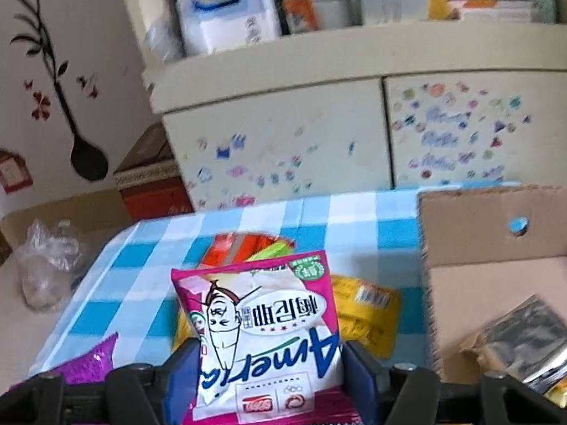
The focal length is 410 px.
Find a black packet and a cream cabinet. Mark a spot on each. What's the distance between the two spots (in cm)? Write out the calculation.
Black packet: at (525, 337), depth ≈ 22.1 cm
Cream cabinet: at (376, 122), depth ≈ 44.7 cm
Offset across the image ≈ 20.6 cm
Depth offset = 44.7 - 22.1 = 22.6 cm
Distance = √(offset across the image² + depth offset²) = √(20.6² + 22.6²) = 30.6 cm
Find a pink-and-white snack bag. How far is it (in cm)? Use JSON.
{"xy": [266, 337], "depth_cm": 13.4}
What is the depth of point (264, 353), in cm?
13.2
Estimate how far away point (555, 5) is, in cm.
34.5
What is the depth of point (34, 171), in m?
1.126
